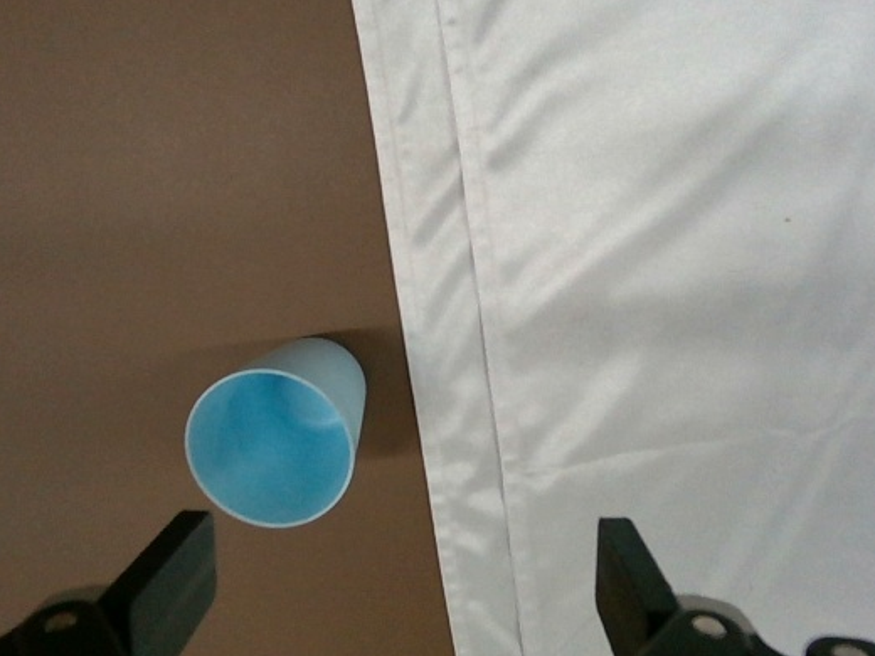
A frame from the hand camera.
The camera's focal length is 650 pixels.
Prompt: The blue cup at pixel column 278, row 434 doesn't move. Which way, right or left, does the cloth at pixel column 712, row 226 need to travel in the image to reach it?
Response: left

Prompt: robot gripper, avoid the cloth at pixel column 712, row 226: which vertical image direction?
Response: down

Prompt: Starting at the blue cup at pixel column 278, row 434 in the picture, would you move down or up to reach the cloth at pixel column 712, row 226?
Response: up

